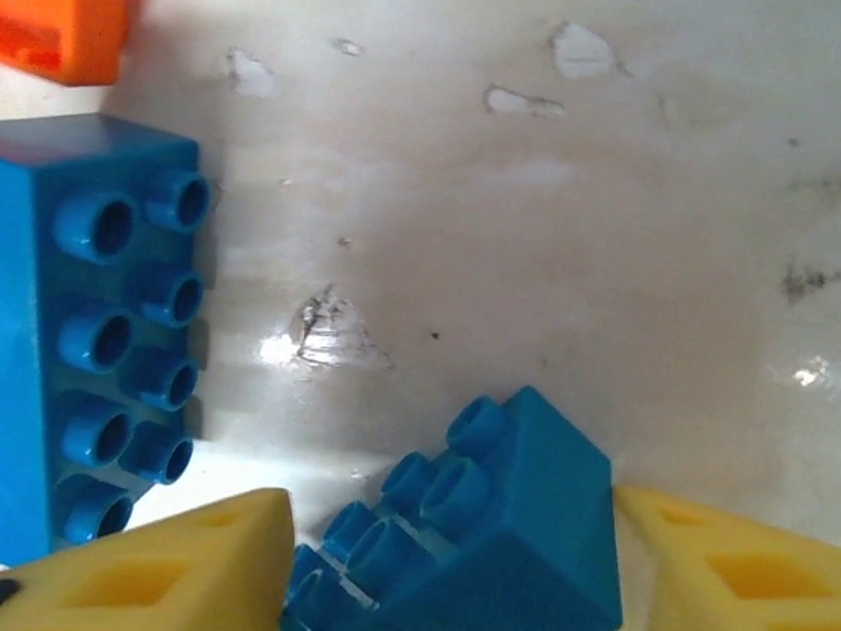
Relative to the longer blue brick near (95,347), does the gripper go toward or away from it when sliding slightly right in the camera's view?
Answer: Away from
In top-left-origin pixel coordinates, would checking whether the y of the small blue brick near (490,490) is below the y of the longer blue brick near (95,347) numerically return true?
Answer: No
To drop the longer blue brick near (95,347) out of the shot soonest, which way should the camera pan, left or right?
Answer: Right
